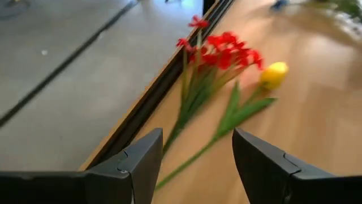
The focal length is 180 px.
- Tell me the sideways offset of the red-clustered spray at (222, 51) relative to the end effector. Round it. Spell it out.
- right: two inches
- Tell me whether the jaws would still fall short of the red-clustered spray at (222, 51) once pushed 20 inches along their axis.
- no
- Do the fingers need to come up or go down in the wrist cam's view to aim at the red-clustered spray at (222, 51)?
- up
